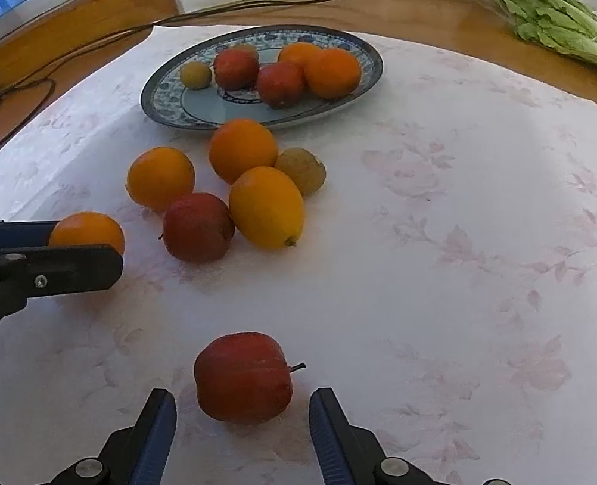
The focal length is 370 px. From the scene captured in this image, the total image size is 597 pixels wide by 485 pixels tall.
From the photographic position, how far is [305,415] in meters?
0.12

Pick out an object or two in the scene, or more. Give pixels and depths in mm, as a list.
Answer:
- red apple (242, 378): 104 mm

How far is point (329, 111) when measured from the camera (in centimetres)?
20.0

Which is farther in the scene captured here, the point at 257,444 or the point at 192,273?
the point at 192,273

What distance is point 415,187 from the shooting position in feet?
0.60

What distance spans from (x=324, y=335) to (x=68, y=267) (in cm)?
10.1

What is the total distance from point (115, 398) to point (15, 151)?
0.29 meters

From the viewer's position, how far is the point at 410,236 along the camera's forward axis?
0.17 m

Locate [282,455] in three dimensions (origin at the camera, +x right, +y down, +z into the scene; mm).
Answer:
(-4, 73, 112)

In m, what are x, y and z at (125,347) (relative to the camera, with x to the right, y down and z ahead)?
(-0.074, 0.044, 0.142)

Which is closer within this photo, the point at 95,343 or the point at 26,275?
the point at 26,275

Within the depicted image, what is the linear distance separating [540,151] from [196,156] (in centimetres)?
21.9

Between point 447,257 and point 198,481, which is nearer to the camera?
point 198,481

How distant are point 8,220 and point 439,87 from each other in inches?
13.09

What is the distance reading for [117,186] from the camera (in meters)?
0.21

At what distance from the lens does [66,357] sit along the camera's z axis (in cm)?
14.0

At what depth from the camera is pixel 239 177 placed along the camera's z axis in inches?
6.89

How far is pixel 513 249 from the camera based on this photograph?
15.6cm
